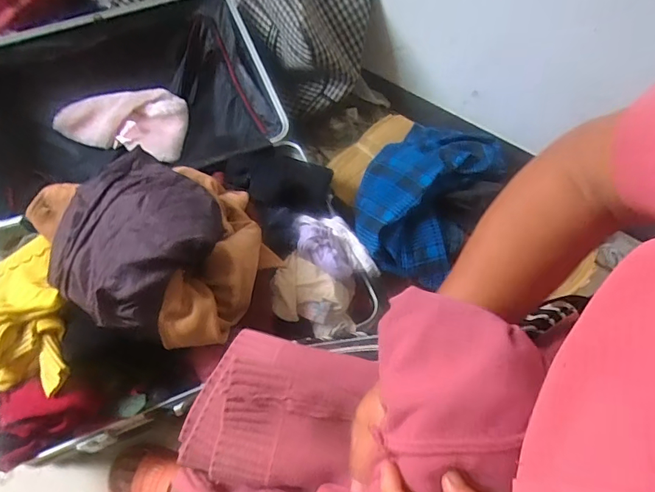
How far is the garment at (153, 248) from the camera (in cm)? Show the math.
Edge pixels: (30, 202), (253, 289)
Real size ≈ 34.9 cm
Size in pixels = √((253 - 30)² + (289 - 202)²) = 239 px
Focal length ≈ 450 px
Distance = focal length × real size / size in pixels = 450 × 34.9 / 239 = 65.7 cm
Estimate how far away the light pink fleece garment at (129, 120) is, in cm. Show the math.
Edge pixels: (54, 116), (184, 143)
Real size ≈ 30.8 cm
Size in pixels = √((184 - 54)² + (143 - 116)²) = 133 px
Distance = focal length × real size / size in pixels = 450 × 30.8 / 133 = 104.2 cm
